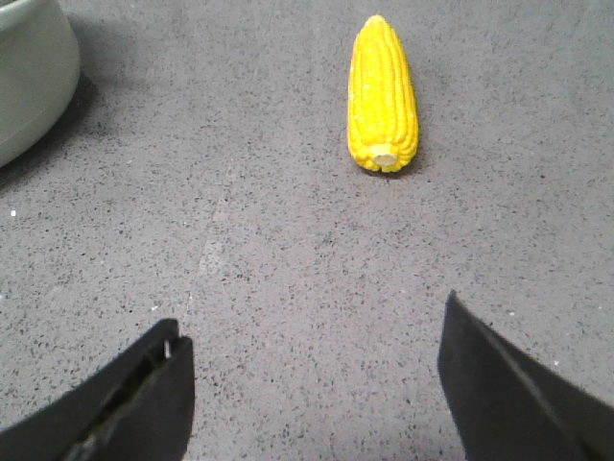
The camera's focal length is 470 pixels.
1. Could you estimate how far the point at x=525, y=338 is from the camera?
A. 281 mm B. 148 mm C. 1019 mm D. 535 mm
A. 281 mm
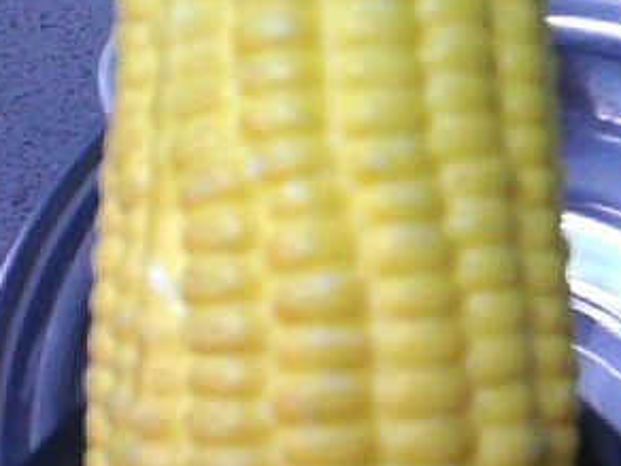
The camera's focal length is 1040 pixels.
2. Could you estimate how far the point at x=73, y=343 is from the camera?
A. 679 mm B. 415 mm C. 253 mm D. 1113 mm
C. 253 mm
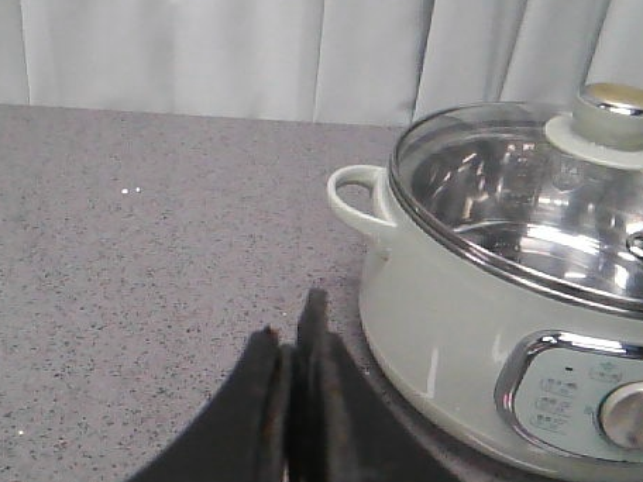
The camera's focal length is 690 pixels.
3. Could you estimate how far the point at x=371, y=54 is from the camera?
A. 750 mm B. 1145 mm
A. 750 mm
